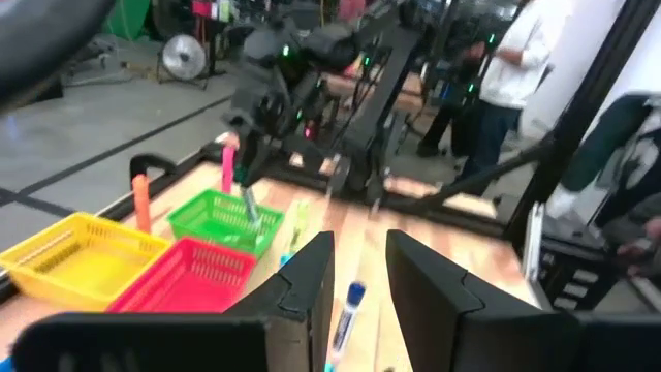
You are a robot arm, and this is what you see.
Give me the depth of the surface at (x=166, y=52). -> approximately 3.76 m
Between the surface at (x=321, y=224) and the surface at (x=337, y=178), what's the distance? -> approximately 0.16 m
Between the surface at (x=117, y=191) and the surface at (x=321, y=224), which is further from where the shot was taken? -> the surface at (x=117, y=191)
